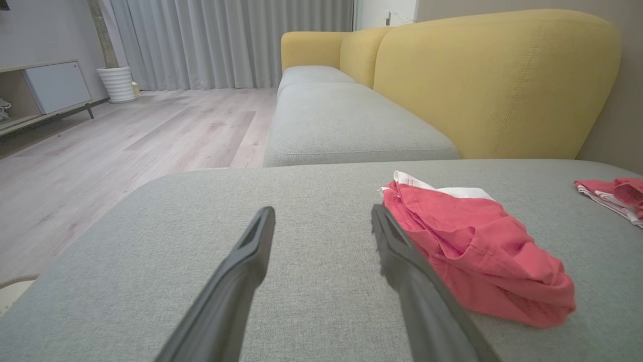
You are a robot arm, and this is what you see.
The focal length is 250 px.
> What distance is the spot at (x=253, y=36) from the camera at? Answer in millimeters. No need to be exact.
3246 mm.
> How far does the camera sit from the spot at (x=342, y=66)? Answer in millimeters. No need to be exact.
2456 mm.
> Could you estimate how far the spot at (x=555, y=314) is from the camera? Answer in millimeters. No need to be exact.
198 mm.
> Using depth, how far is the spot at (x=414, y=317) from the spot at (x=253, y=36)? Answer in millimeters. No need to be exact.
3936 mm.
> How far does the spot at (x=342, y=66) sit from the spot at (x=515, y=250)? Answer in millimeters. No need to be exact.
2609 mm.
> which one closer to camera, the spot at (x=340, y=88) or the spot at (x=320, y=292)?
The spot at (x=320, y=292).
